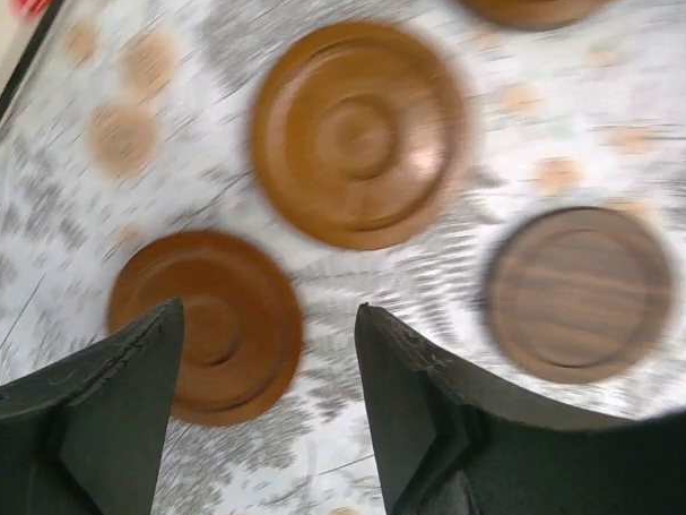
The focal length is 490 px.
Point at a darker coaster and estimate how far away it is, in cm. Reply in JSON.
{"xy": [578, 302], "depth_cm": 24.0}
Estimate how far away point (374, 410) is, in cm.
12.5
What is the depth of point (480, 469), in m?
0.07
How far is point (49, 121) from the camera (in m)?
0.26
